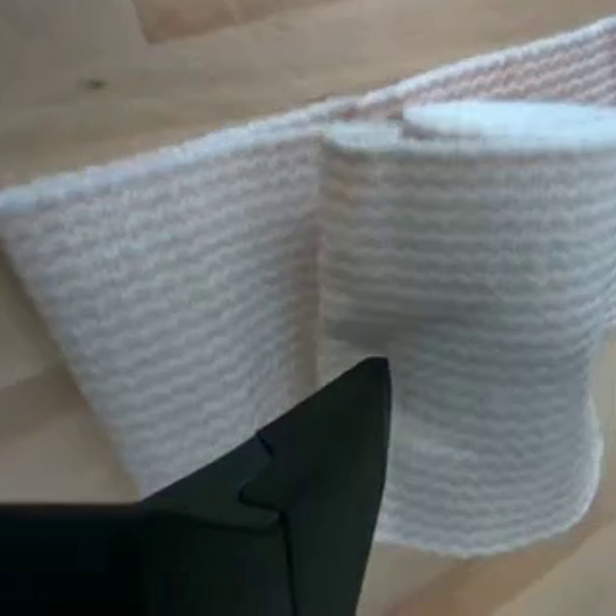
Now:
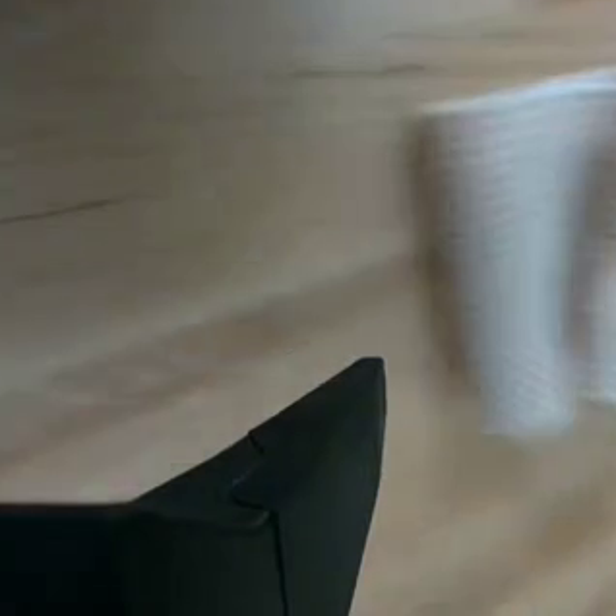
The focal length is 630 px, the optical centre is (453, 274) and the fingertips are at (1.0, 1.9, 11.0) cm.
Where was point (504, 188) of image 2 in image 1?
[136, 291]
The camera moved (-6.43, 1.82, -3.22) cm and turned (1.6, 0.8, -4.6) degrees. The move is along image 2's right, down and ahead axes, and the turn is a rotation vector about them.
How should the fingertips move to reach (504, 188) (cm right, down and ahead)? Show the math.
Match in image 1: (136, 291)
Lens distortion: small
With the camera's turn undone = (136, 291) rotated by (-1.6, -0.8, 4.6) degrees = (124, 283)
Parallax in x = 124 - 504 = -380 px
Pixels from centre = 124 - 453 = -329 px
Depth = (focal length · move right - pixels from centre · move ahead) / parallax = (630 · (-6.43) - (-329) · (-3.22)) / (-380) = (-4050.9 - 1059.38) / (-380) = -5110.28 / (-380) = 13.4 cm
Right of the camera = (x - centre x) · depth / focal length = (504 - 453) · 13.4 / 630 = 1.1 cm
Down from the camera = (y - centre y) · depth / focal length = (188 - 274) · 13.4 / 630 = -1.8 cm
From the fingertips = (right, down, depth) - fingertips = (1.1, -1.8, 13.4) - (1.0, 1.9, 11.0) = (0.1, -3.7, 2.4) cm
Between the fingers? no
